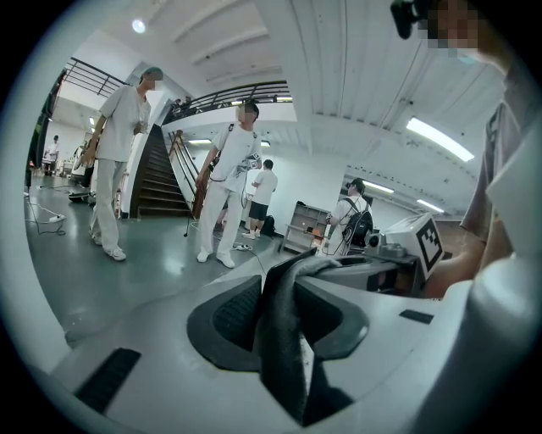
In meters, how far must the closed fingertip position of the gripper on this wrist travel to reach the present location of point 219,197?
1.190

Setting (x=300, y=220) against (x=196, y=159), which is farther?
(x=196, y=159)

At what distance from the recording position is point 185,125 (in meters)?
2.912

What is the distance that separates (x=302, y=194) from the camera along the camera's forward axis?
3.146 meters

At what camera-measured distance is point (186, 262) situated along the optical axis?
107.6cm

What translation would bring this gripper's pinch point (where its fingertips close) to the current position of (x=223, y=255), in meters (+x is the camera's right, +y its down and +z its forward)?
(-0.541, 0.375, 1.172)

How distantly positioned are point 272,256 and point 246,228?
1.041 meters

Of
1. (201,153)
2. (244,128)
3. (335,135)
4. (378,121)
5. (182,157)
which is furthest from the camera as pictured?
(201,153)

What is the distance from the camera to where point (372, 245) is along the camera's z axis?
162 millimetres

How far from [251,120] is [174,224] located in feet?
6.457

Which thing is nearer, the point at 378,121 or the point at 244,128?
the point at 244,128

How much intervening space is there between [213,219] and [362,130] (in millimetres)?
2566

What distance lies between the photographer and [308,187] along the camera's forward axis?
3.117 m

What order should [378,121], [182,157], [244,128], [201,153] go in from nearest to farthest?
[244,128] < [378,121] < [182,157] < [201,153]

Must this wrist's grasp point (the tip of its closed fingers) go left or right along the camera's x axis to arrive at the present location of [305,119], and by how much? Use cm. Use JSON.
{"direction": "right", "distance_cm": 53.1}

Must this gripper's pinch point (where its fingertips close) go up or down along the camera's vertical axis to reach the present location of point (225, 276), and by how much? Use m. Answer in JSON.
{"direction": "down", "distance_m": 0.540}

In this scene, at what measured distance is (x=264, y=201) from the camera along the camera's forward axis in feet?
8.617

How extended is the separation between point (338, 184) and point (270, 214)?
1896 mm

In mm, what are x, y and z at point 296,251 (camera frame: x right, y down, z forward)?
(605, 908, 3144)

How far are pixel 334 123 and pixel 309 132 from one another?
491 millimetres

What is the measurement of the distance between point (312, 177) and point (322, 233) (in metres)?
1.421

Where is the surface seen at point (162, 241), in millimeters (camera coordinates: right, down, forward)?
(-1326, 306, 1232)

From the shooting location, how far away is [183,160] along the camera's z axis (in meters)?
3.035

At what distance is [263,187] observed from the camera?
259.3cm

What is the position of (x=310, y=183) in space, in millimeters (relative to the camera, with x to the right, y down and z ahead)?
(945, -814, 3108)

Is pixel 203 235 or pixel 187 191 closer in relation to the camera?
pixel 203 235

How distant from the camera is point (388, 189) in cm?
283.2
